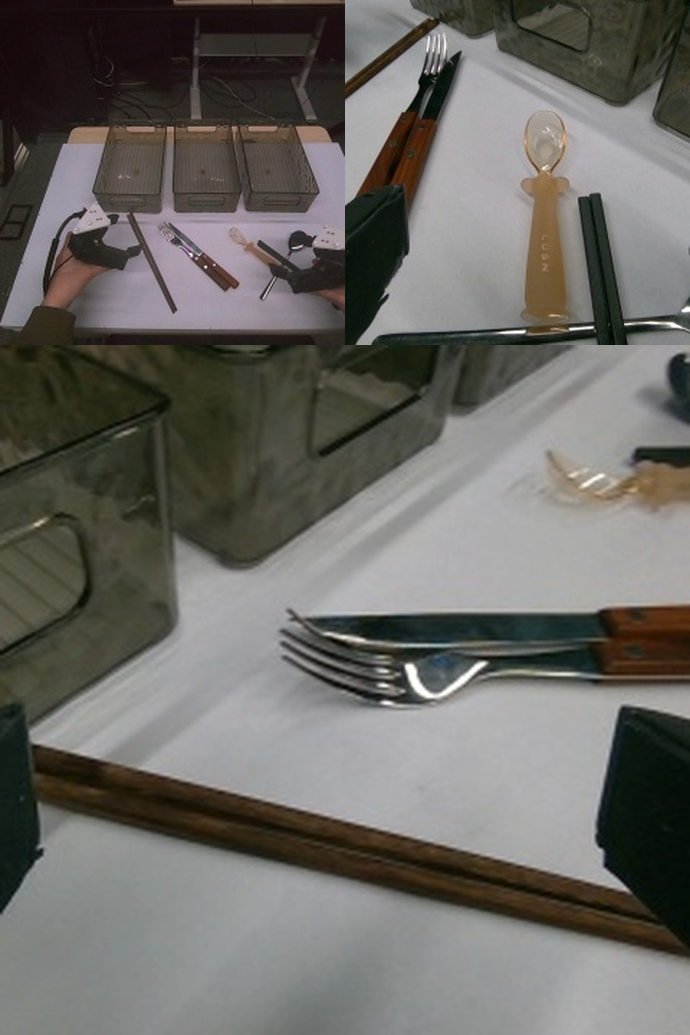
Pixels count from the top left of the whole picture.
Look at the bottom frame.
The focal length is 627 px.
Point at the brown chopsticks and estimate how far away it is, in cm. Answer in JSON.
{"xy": [343, 850], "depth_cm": 16.2}
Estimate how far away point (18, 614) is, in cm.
21.3
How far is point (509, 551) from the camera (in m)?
0.25
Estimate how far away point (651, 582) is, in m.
0.24
